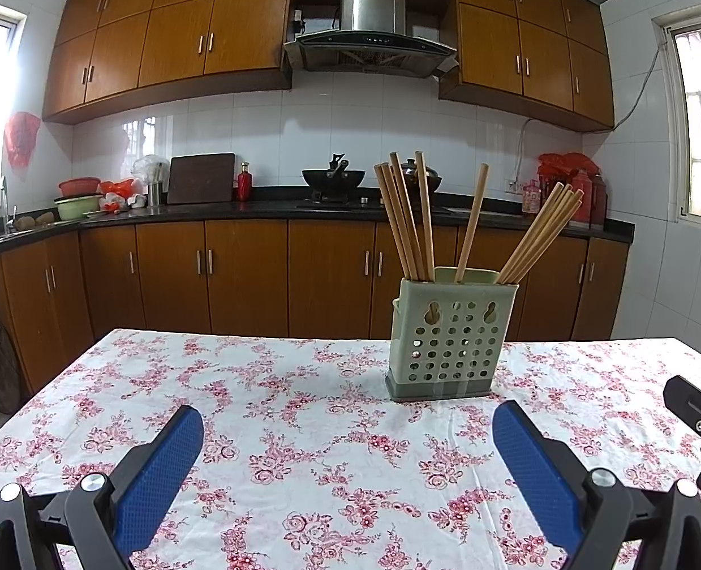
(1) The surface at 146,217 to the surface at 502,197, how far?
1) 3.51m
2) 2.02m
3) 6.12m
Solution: 2
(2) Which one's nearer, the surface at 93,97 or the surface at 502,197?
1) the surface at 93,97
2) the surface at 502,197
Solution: 1
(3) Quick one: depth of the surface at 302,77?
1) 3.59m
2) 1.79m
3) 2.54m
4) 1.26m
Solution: 2
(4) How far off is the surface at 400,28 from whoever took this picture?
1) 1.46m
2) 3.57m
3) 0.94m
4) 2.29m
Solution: 1
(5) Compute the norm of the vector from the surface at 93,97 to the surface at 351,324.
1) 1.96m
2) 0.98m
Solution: 1
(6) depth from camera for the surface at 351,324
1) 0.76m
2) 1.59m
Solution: 2
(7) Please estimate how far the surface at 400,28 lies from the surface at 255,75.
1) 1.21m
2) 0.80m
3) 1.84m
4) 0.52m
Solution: 2
